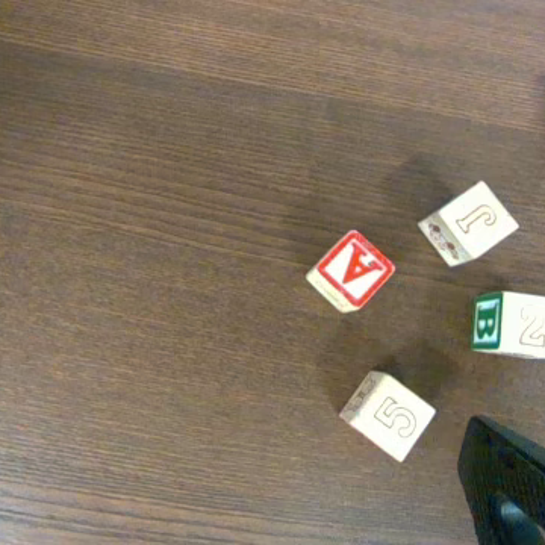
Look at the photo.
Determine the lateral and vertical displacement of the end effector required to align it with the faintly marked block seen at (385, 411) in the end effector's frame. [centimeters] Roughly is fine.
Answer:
You'd move 8cm right and 9cm down.
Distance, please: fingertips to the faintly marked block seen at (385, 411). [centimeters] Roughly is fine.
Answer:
Estimated at 16cm.
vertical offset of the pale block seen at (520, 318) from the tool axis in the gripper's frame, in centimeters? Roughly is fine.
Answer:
Go 5cm down.
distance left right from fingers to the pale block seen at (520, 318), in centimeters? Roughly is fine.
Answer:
Approximately 15cm right.
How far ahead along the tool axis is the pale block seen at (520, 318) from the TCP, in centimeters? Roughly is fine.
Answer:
About 14cm along the axis.
